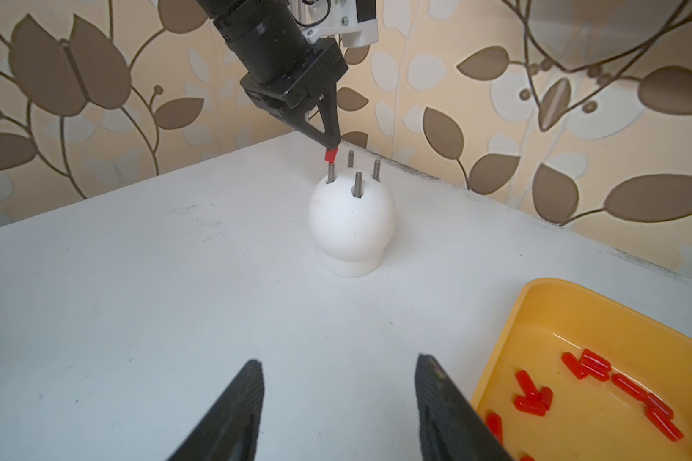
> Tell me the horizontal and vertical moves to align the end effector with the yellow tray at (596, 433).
8.7 inches to the right / 7.0 inches down
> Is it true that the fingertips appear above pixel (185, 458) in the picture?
yes
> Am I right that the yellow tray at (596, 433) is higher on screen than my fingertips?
no
